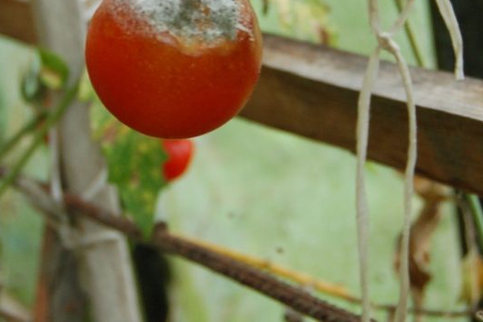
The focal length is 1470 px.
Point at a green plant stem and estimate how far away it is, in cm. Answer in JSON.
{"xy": [20, 163], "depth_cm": 71.1}
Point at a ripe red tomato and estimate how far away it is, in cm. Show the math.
Pixel: (174, 52)
Edge pixels: (86, 59), (262, 45)
Size in pixels = √((262 − 86)² + (59 − 45)²) = 177 px
Actual size ≈ 5.3 cm
Distance = focal length × actual size ÷ size in pixels = 1470 × 5.3 ÷ 177 = 44.0 cm
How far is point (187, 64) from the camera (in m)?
0.443
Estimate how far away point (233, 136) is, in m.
0.982
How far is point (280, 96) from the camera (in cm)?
63.9
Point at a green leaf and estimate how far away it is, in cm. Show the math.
Pixel: (135, 172)
Edge pixels: (122, 124), (151, 232)
Size in pixels = √((151 − 122)² + (232 − 124)²) = 112 px
Actual size ≈ 4.9 cm
Distance = focal length × actual size ÷ size in pixels = 1470 × 4.9 ÷ 112 = 64.3 cm
